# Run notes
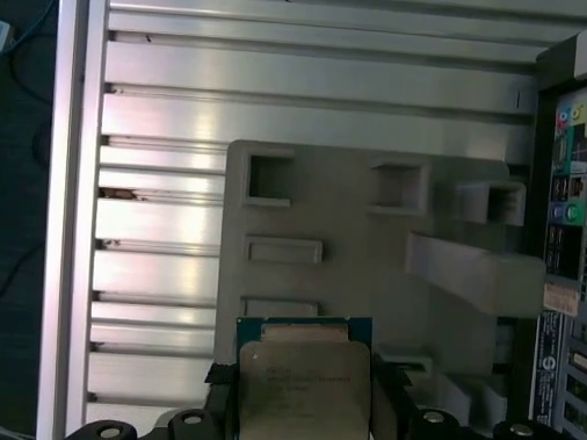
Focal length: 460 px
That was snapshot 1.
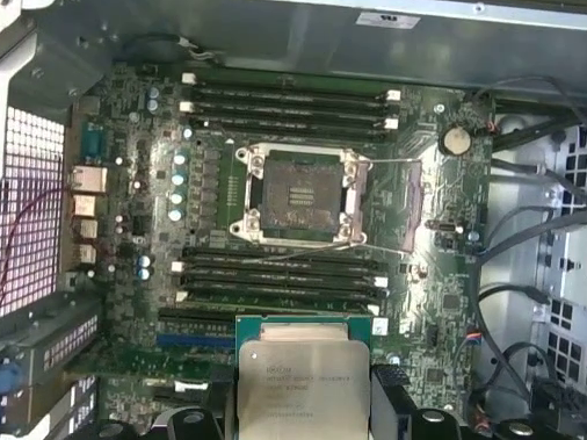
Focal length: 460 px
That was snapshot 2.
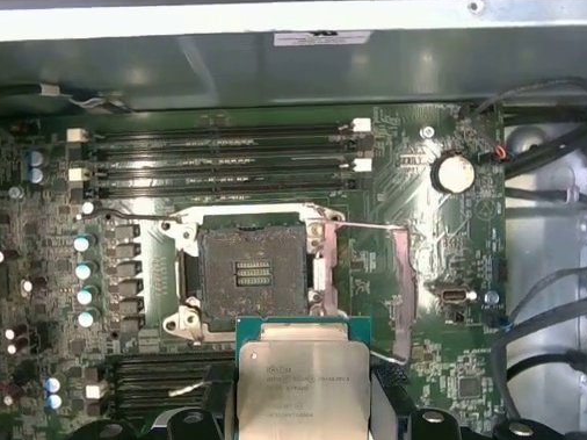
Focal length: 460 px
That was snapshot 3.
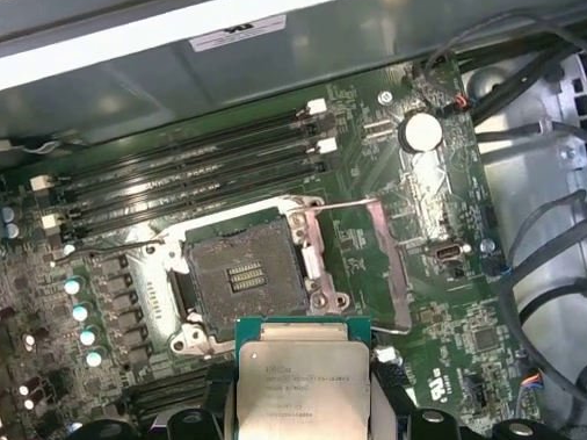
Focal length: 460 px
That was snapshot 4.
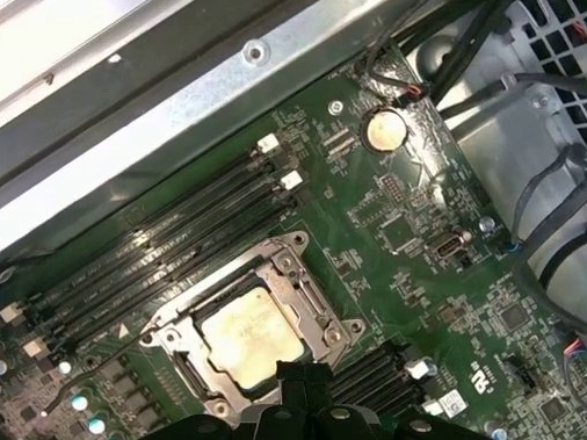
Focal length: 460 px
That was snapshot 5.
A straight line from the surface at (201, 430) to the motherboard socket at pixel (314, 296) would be 14 cm long.
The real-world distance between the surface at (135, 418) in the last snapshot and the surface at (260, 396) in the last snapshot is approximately 7 cm.
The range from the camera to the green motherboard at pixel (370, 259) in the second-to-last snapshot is 26 cm.
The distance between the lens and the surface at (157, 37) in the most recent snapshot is 8 cm.
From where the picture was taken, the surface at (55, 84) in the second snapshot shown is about 25 cm away.
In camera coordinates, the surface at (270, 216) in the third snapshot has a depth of 26 cm.
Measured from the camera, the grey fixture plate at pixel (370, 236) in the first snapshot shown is 35 cm away.
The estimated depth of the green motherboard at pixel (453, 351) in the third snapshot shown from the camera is 27 cm.
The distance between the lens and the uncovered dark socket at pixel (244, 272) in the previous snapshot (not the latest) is 26 cm.
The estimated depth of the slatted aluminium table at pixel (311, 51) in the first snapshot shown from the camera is 35 cm.
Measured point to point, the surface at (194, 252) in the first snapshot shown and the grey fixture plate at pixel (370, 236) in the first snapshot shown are 13 cm apart.
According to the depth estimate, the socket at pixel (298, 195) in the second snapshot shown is 35 cm from the camera.
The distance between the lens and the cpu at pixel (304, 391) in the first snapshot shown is 14 cm.
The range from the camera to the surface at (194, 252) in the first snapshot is 35 cm.
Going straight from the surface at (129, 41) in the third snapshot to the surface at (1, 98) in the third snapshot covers 10 cm.
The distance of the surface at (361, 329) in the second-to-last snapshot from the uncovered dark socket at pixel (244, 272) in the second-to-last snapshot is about 11 cm.
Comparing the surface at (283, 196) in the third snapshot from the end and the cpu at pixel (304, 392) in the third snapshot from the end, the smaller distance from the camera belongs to the cpu at pixel (304, 392) in the third snapshot from the end.
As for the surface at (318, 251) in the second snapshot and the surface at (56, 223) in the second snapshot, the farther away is the surface at (318, 251) in the second snapshot.
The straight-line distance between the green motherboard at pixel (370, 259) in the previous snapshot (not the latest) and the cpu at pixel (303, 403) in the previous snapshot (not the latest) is 13 cm.
